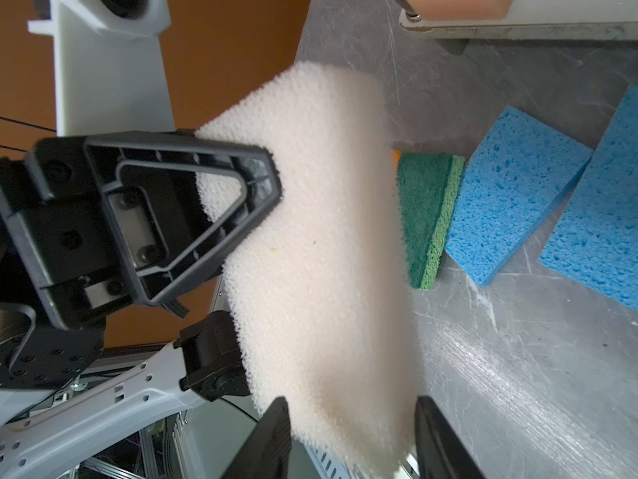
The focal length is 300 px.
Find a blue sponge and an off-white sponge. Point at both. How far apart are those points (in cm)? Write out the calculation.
Blue sponge: pixel (528, 163), depth ≈ 23.3 cm
Off-white sponge: pixel (317, 290), depth ≈ 9.3 cm
Offset across the image ≈ 16.2 cm
Depth offset = 23.3 − 9.3 = 14.0 cm
Distance = √(offset across the image² + depth offset²) = √(16.2² + 14.0²) = 21.4 cm
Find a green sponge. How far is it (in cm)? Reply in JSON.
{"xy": [429, 172], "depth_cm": 27.5}
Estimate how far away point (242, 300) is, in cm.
11.4
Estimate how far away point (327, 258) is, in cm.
9.0
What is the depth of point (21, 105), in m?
0.401
